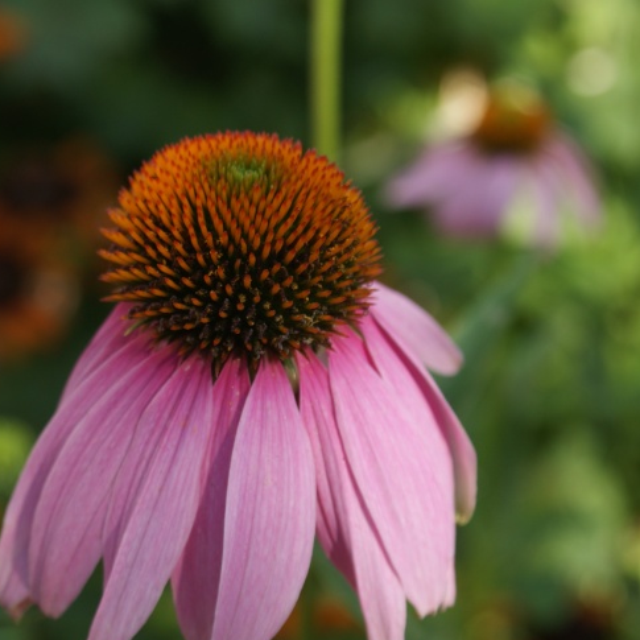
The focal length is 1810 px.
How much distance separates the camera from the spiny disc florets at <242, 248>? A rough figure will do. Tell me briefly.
25 centimeters, roughly.
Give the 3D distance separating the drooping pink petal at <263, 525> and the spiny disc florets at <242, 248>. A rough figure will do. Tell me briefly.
Roughly 5 centimeters in a straight line.
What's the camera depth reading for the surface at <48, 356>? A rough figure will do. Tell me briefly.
I'd estimate 69 centimeters.
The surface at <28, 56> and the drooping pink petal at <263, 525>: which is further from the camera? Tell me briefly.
The surface at <28, 56>, I'd say.
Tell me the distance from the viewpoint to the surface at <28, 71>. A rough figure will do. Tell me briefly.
I'd say 69 centimeters.
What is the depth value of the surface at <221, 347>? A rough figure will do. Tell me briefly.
The surface at <221, 347> sits about 25 centimeters away.
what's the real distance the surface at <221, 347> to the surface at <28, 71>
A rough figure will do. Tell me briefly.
Around 47 centimeters.
